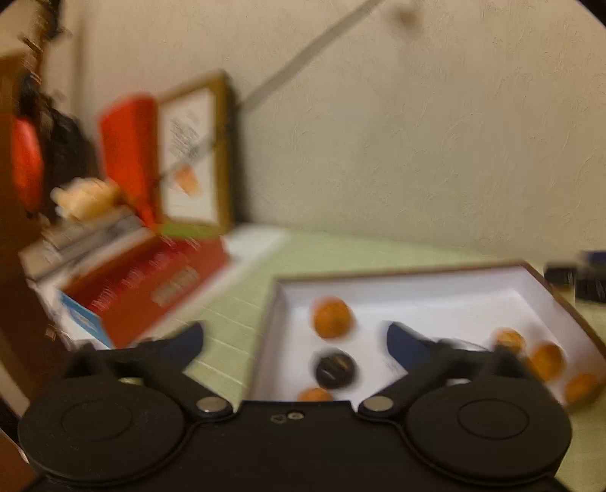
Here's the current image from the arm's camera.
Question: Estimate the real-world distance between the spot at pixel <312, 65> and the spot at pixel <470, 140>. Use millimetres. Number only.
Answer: 299

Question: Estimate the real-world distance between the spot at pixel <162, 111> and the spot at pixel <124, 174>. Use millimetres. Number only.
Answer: 213

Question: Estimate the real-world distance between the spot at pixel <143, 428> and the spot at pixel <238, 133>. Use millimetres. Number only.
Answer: 598

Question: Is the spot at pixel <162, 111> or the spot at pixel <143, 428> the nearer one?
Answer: spot at pixel <143, 428>

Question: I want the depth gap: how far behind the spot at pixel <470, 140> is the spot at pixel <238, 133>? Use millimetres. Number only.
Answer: 196

